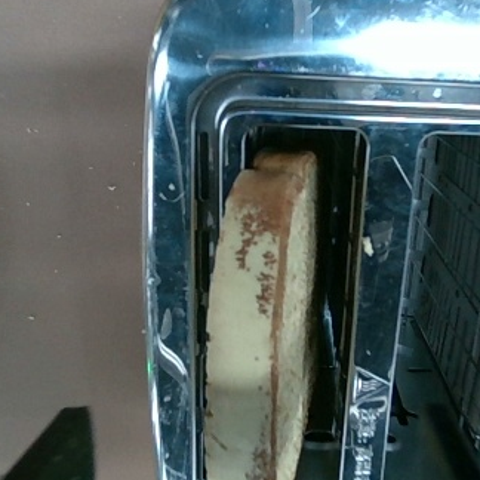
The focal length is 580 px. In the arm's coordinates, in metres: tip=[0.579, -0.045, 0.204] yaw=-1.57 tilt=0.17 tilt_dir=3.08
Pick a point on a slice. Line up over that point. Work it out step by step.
Slice: pixel (258, 365)
Going straight down, the gripper lands at: (256, 416)
Error right in the image: about 0.002 m
Error up in the image: about 0.024 m
Image right, in the arm's axes = (cos(yaw), sin(yaw)) = (cos(-1.57), sin(-1.57)) = (0.001, -1.000)
Image up, in the arm's axes = (-sin(yaw), cos(yaw)) = (1.000, 0.001)
Move = error right * image right + error up * image up = 0.002 * (0.001, -1.000) + 0.024 * (1.000, 0.001) = (0.024, -0.002) m
Goal = tip + move = (0.579, -0.045) + (0.024, -0.002) = (0.603, -0.047) m
Length of the move = sqrt(0.024^2 + (-0.002)^2) = 0.024 m
Lined up before the move (within 0.02 m)? 0.024 >= 0.02, so no
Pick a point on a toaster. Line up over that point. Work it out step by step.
Toaster: pixel (454, 68)
Going straight down, the gripper lands at: (256, 416)
Error right in the image: about 0.057 m
Error up in the image: about 0.095 m
Image right, in the arm's axes = (cos(yaw), sin(yaw)) = (cos(-1.57), sin(-1.57)) = (0.001, -1.000)
Image up, in the arm's axes = (-sin(yaw), cos(yaw)) = (1.000, 0.001)
Move = error right * image right + error up * image up = 0.057 * (0.001, -1.000) + 0.095 * (1.000, 0.001) = (0.095, -0.057) m
Goal = tip + move = (0.579, -0.045) + (0.095, -0.057) = (0.674, -0.102) m
Length of the move = sqrt(0.095^2 + (-0.057)^2) = 0.111 m
Lined up before the move (within 0.02 m)? 0.111 >= 0.02, so no
